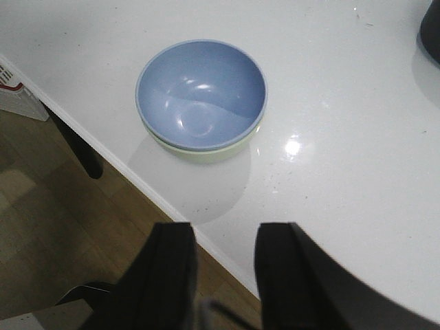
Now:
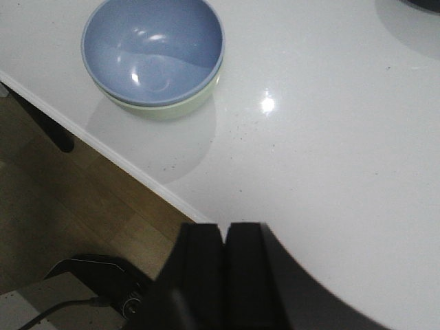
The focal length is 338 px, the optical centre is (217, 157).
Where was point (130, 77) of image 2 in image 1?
[175, 121]
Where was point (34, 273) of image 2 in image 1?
[48, 296]
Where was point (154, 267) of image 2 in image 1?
hidden
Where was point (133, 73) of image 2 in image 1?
[178, 118]
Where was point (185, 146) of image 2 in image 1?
[219, 189]
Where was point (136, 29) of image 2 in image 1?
[185, 78]
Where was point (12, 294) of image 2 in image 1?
[27, 316]
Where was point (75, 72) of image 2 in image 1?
[123, 111]
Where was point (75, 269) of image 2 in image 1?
[89, 297]
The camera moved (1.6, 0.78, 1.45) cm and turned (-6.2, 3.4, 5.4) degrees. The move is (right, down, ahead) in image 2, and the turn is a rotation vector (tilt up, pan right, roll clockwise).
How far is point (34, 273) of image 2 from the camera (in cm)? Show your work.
In image 1: (48, 296)
Lens distortion: small
Without the rotation = (48, 296) rotated by (6.2, -3.4, -5.4) degrees = (42, 274)
Shift in x = 42 - 34 = 8 px, too small to triangulate
Depth by eye ≈ 108.3 cm
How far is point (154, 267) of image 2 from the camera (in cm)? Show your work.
In image 1: hidden, so can't triangulate
Depth by eye ≈ 107.7 cm
